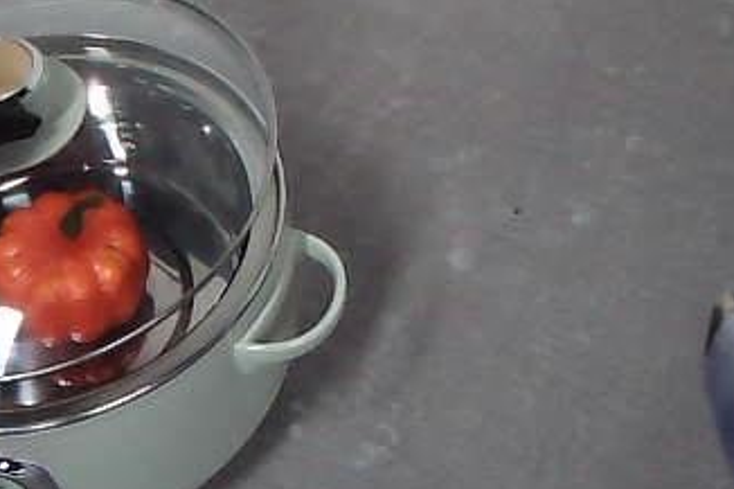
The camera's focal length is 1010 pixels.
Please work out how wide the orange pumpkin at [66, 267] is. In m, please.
0.074 m wide.
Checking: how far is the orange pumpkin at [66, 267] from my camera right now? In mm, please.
Approximately 498 mm.
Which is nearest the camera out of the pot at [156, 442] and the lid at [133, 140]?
The pot, it seems.
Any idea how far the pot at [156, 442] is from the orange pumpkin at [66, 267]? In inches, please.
I get 4.0 in.
